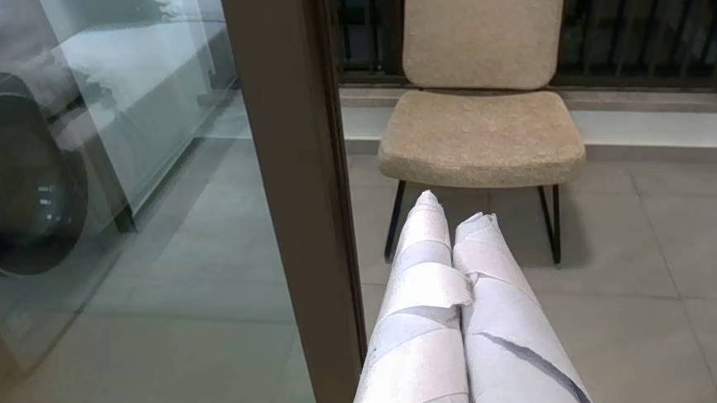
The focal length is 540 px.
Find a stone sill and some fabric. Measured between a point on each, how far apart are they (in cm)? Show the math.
Stone sill: at (585, 100), depth ≈ 223.5 cm
Fabric: at (471, 141), depth ≈ 175.5 cm
Difference in the image plane ≈ 61.1 cm
Depth difference = 223.5 − 175.5 = 48.0 cm
Distance = √(difference in the image plane² + depth difference²) = √(61.1² + 48.0²) = 77.7 cm
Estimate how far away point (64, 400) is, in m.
1.156
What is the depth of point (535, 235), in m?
2.020
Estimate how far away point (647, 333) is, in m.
1.649
